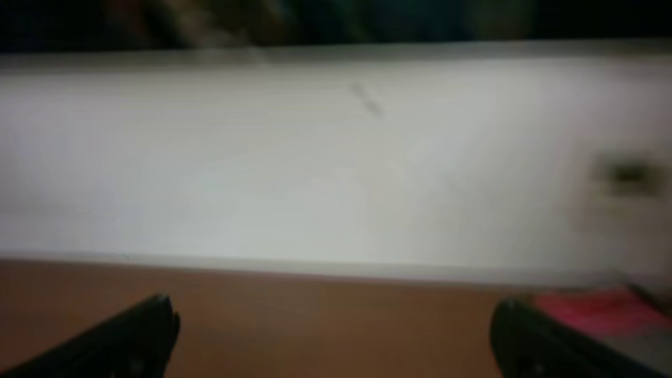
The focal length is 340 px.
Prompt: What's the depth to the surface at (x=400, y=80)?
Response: 511 mm

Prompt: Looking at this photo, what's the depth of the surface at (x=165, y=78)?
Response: 542 mm

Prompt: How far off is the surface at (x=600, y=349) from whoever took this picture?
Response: 64 mm

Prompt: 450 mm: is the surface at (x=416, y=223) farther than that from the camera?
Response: yes

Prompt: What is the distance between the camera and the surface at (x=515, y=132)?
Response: 528 mm

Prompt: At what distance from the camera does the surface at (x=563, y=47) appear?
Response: 478 mm

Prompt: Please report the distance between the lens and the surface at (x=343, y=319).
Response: 550 mm

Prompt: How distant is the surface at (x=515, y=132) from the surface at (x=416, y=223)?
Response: 218 mm

